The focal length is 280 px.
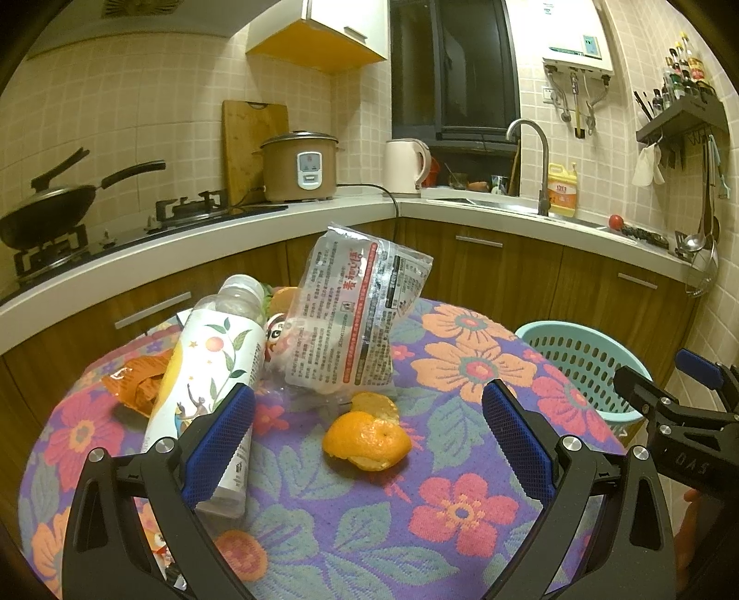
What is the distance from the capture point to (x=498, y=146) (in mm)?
1103

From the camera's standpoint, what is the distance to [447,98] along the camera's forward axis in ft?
3.807

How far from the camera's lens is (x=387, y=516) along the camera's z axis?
0.448ft

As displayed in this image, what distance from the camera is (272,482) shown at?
155mm

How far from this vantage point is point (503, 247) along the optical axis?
0.731 m

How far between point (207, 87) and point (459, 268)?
112.6 centimetres

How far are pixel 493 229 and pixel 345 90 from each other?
1058mm

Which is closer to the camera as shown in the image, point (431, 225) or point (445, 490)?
point (445, 490)

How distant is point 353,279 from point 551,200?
115.9 cm

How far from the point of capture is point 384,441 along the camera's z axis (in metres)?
0.160

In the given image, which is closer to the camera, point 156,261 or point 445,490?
point 445,490

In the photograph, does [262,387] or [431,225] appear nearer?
[262,387]

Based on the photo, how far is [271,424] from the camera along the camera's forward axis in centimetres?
20.3

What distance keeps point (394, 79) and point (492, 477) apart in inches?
72.78

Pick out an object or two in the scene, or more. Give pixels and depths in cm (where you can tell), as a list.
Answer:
- crumpled plastic food bag [355, 319]: 18.8 cm
- orange wrapper [133, 379]: 18.5 cm
- kitchen counter [462, 207]: 76.6 cm
- flowered cloth [452, 507]: 13.8 cm
- orange peel [366, 438]: 16.2 cm
- wok [45, 207]

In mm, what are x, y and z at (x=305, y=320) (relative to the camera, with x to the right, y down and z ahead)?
(-43, 9, 189)

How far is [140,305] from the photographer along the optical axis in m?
0.330

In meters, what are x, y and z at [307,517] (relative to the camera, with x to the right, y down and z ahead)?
(-0.037, 0.128, 0.134)
